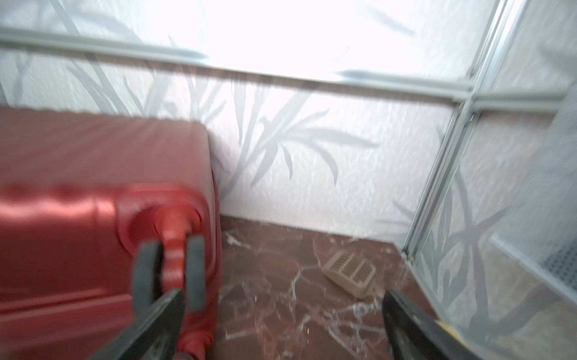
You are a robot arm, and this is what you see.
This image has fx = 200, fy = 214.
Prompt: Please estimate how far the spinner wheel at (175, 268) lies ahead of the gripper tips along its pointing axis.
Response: 0.05 metres

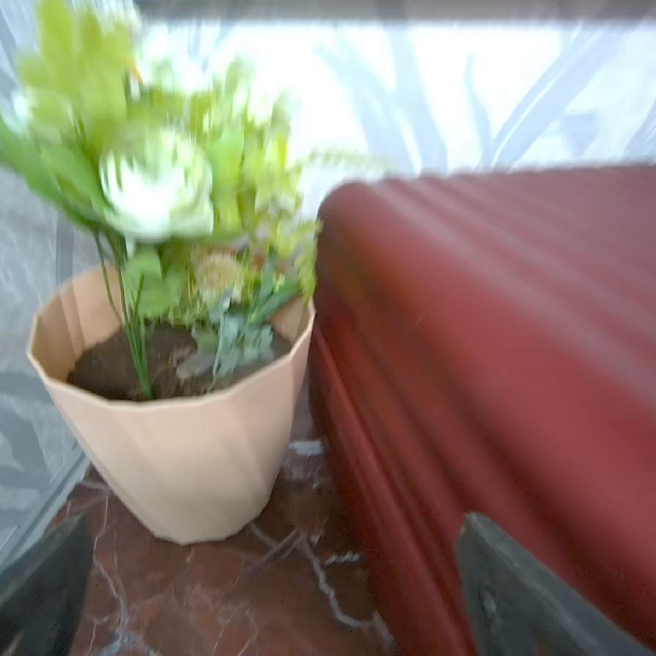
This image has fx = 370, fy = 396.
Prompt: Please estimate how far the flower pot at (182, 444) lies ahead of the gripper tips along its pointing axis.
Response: 0.10 metres

